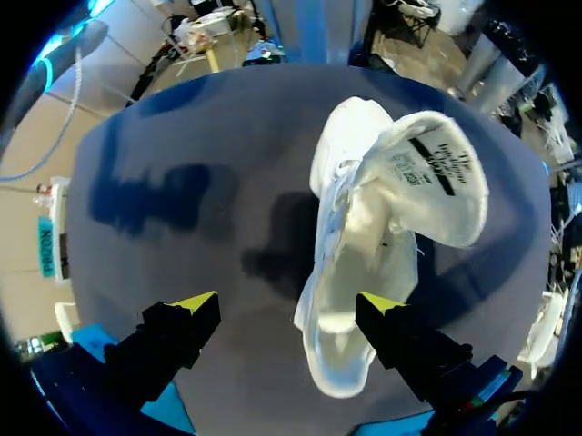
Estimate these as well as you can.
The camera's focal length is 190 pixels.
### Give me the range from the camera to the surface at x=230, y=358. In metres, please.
about 0.234 m

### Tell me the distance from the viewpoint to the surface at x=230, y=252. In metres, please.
about 0.236 m

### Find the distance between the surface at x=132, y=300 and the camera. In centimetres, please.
about 26.8 cm

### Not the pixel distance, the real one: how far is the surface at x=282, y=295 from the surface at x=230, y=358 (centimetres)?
about 14.7 cm

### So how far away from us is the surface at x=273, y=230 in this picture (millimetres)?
about 229 mm

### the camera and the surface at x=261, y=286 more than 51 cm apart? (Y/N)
N

